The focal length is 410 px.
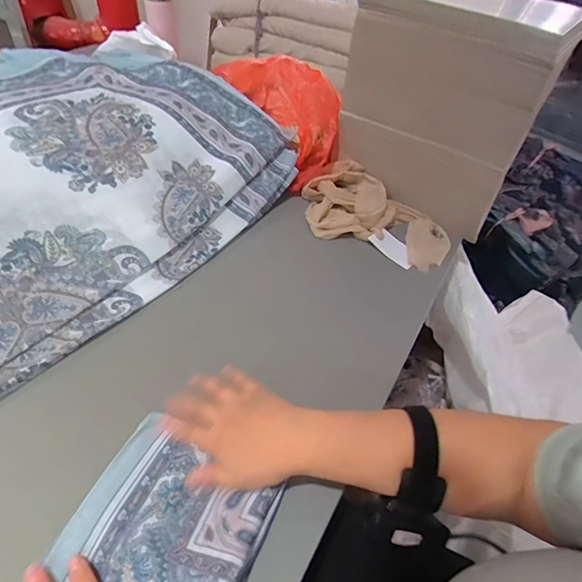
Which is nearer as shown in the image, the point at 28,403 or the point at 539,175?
the point at 28,403

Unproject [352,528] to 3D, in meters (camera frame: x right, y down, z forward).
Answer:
(0.057, 0.220, 0.380)

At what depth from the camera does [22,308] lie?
0.488 meters

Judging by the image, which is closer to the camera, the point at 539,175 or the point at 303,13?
the point at 303,13

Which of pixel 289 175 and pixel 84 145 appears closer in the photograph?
pixel 84 145

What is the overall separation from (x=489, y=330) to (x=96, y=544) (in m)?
0.671

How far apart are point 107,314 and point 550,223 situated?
1269 millimetres

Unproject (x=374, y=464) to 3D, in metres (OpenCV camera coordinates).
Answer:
(0.070, 0.146, 0.344)

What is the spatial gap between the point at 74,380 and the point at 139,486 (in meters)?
0.303

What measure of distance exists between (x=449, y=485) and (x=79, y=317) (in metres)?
0.445

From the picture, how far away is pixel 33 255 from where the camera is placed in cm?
51.4

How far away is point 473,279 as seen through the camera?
0.745 meters

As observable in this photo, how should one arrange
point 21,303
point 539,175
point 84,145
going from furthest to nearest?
point 539,175 → point 84,145 → point 21,303

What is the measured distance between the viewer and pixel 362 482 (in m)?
0.347

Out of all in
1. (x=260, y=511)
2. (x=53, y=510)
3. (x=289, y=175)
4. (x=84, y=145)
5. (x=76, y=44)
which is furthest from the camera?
(x=76, y=44)

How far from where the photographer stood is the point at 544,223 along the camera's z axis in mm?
1240

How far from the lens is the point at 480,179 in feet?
2.072

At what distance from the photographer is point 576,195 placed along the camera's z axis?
1.494 metres

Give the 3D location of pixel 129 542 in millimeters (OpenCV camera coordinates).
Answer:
(-134, 209, 340)

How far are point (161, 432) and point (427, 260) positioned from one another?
0.455 metres

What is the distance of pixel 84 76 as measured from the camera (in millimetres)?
762

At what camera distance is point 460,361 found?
824 millimetres

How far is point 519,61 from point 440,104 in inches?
5.60
